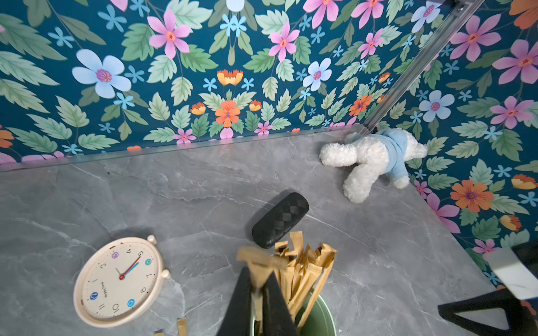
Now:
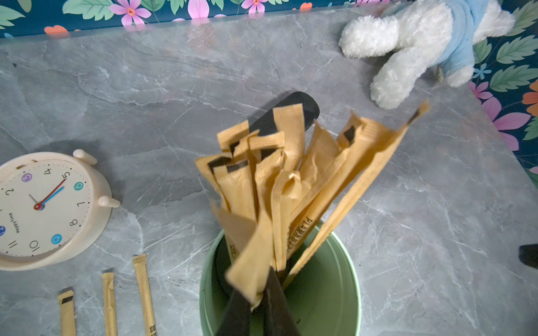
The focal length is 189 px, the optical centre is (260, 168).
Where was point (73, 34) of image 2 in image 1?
[145, 150]
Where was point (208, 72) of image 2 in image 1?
[233, 176]
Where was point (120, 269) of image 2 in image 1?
[167, 331]
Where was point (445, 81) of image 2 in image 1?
[393, 184]
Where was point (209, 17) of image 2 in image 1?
[232, 137]
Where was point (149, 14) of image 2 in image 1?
[195, 138]
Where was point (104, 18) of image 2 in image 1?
[166, 141]
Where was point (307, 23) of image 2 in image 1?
[297, 142]
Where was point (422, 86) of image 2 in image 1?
[380, 185]
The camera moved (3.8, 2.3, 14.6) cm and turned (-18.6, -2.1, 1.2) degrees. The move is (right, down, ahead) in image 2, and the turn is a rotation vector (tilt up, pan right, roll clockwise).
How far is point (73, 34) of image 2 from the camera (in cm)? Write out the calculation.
In image 1: (145, 150)
Lens distortion: small, but non-square pixels can throw off triangulation
Depth ≈ 32.7 cm
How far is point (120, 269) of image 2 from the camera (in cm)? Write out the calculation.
In image 1: (167, 331)
Lens distortion: small, but non-square pixels can throw off triangulation
Depth ≈ 23.6 cm
